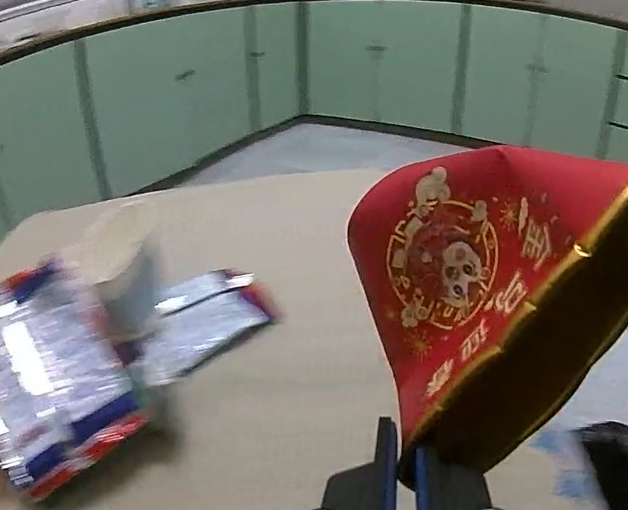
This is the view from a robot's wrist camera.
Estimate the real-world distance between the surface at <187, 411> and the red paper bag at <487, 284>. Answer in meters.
0.249 meters
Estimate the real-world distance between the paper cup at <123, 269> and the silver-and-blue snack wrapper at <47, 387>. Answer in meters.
0.086 meters
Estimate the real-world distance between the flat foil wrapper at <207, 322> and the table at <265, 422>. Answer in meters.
0.098 meters
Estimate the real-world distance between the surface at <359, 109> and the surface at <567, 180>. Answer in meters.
2.623 meters
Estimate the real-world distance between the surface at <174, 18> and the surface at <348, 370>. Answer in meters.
1.966 meters
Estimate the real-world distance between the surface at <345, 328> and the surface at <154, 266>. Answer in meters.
0.149 meters
